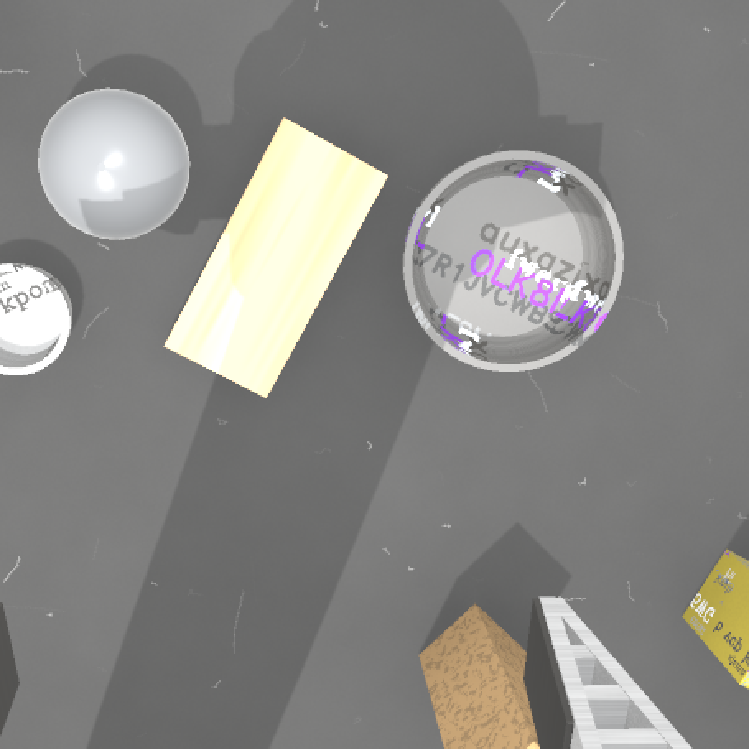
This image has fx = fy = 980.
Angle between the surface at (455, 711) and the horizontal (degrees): 90
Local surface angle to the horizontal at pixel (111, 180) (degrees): 11
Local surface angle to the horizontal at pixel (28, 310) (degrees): 0
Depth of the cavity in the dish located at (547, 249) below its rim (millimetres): 14
